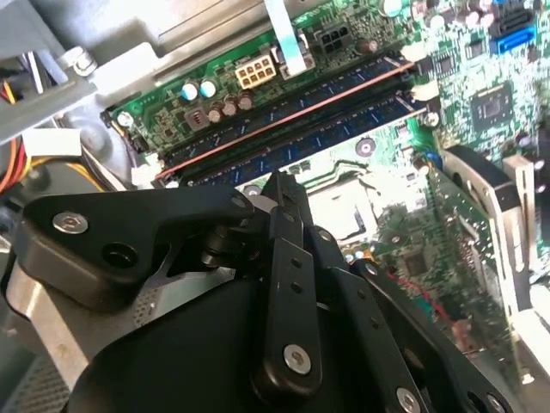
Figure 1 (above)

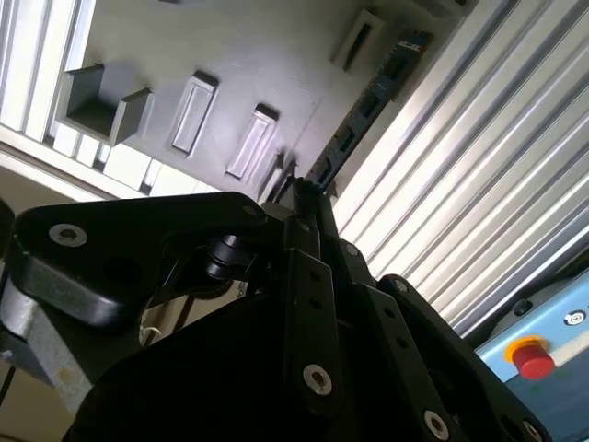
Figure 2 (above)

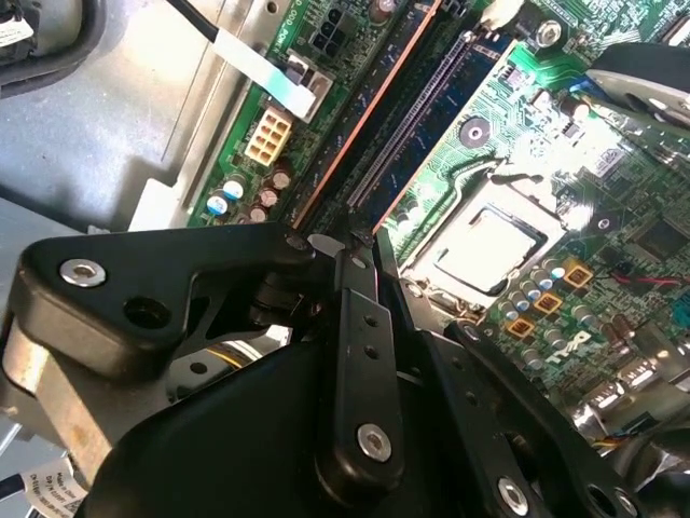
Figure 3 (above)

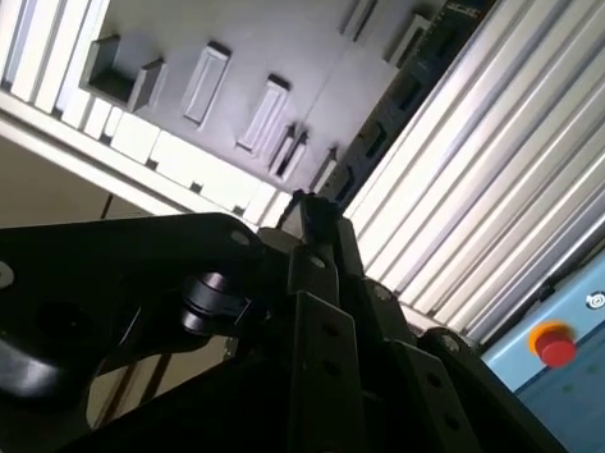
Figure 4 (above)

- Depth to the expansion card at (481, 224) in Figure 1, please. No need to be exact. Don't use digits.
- one hundred fifty-five millimetres
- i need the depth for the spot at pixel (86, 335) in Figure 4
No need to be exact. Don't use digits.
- seventy millimetres
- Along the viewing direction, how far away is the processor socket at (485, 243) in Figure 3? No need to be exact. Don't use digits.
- one hundred eighty-six millimetres
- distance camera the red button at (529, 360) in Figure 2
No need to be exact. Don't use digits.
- three hundred three millimetres
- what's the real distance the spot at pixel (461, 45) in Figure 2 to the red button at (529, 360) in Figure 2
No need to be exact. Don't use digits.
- two hundred fifty-eight millimetres
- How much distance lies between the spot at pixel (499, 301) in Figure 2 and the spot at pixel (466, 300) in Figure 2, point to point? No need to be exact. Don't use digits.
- thirty-three millimetres
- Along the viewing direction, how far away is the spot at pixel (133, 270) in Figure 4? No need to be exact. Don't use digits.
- eighty-five millimetres
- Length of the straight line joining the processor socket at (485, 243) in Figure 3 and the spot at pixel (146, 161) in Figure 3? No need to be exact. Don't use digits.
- one hundred fifty-two millimetres
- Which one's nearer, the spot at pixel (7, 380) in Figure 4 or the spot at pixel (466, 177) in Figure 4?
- the spot at pixel (7, 380) in Figure 4
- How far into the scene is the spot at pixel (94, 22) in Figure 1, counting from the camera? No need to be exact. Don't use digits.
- one hundred eighty-one millimetres
